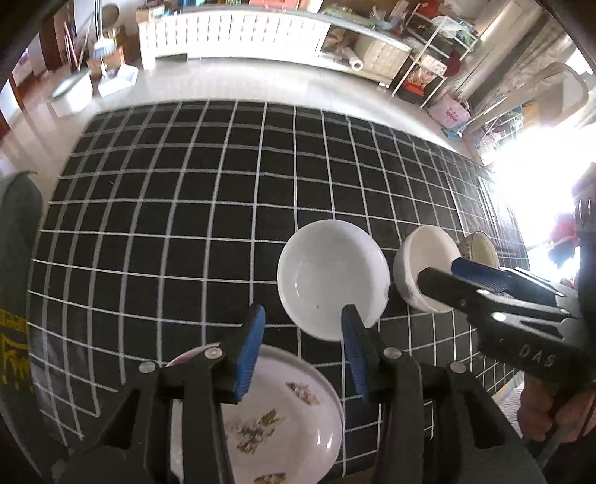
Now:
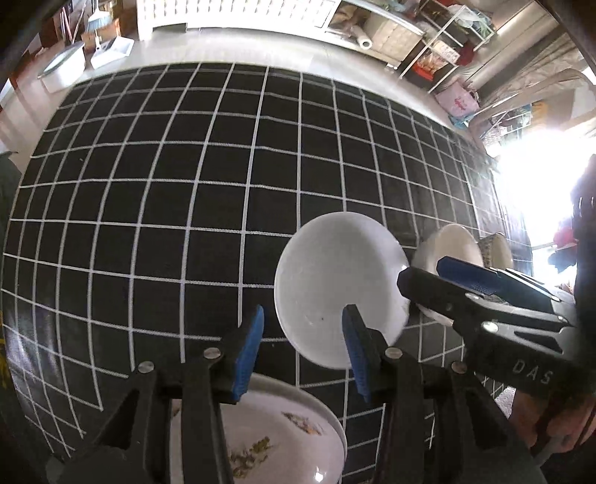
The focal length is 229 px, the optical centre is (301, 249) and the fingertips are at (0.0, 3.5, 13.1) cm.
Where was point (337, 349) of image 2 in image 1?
[332, 329]
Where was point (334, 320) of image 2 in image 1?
[328, 309]
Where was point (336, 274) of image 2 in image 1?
[327, 271]
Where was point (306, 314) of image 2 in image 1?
[304, 302]
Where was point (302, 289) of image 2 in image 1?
[300, 282]
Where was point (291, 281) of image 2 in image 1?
[290, 276]
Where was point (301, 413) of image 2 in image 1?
[302, 380]
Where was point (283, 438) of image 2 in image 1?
[288, 410]
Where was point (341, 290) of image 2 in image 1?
[333, 284]
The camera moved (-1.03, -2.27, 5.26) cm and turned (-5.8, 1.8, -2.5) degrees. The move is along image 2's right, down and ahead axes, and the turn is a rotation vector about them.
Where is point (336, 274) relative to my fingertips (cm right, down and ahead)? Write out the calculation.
In image 1: (327, 271)
Lens distortion: small
Corrected for the turn = (327, 271) rotated by (5.8, -1.8, 2.5) degrees = (319, 249)
Parallax in y = 249 - 274 = -25 px
Pixels from centre = 249 - 249 = 0 px
Depth = (focal length × move down - pixels from centre × move ahead) / parallax = (229 × (-2.27) - 0 × 5.26) / (-25) = (-519.83 - 0) / (-25) = -519.83 / (-25) = 20.8 cm
Right of the camera ≈ 3.3 cm
Down from the camera ≈ 2.4 cm
From the fingertips = (right, down, depth) - fingertips = (3.3, 2.4, 20.8) - (0.0, 3.5, 13.1) = (3.3, -1.1, 7.7) cm
Between the fingers? no
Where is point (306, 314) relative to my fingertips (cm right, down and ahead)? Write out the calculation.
In image 1: (304, 302)
Lens distortion: small
Corrected for the turn = (304, 302) rotated by (5.8, -1.8, 2.5) degrees = (295, 278)
Parallax in y = 278 - 314 = -36 px
Pixels from centre = 278 - 249 = 29 px
Depth = (focal length × move down - pixels from centre × move ahead) / parallax = (229 × (-2.27) - 29 × 5.26) / (-36) = (-519.83 - 152.54) / (-36) = -672.37 / (-36) = 18.7 cm
Right of the camera ≈ 0.5 cm
Down from the camera ≈ 5.5 cm
From the fingertips = (right, down, depth) - fingertips = (0.5, 5.5, 18.7) - (0.0, 3.5, 13.1) = (0.5, 2.0, 5.6) cm
Between the fingers? no
